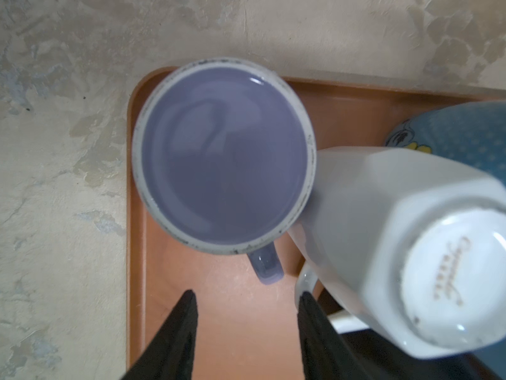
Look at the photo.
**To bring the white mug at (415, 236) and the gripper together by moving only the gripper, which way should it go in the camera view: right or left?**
right

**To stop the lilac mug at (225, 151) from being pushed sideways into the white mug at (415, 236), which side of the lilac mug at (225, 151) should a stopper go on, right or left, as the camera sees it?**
right

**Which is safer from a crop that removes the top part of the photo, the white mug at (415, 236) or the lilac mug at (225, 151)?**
the white mug

